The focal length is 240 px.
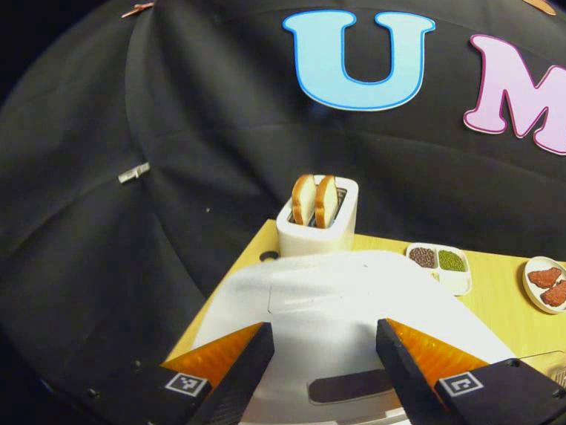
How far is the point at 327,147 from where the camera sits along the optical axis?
538 mm

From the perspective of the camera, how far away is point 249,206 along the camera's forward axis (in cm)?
72.2

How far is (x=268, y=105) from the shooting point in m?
0.52

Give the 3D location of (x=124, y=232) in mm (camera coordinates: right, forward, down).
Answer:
(-518, 638, 63)

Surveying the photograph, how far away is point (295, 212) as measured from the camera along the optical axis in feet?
1.40

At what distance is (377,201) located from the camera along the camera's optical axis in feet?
1.83

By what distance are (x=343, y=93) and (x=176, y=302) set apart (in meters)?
0.99

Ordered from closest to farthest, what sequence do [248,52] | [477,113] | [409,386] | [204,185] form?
[409,386], [477,113], [248,52], [204,185]

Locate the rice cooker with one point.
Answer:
(320,339)

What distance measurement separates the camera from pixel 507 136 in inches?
12.76

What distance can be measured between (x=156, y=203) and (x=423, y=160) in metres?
0.80

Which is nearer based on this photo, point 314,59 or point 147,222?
point 314,59

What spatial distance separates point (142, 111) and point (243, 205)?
47.9 cm

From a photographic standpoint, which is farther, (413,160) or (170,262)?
(170,262)

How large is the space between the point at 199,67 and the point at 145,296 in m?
0.85

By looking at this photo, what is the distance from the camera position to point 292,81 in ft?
1.55

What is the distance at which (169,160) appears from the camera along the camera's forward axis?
2.166ft

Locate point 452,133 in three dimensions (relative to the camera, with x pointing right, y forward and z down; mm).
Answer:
(360, 392, -205)
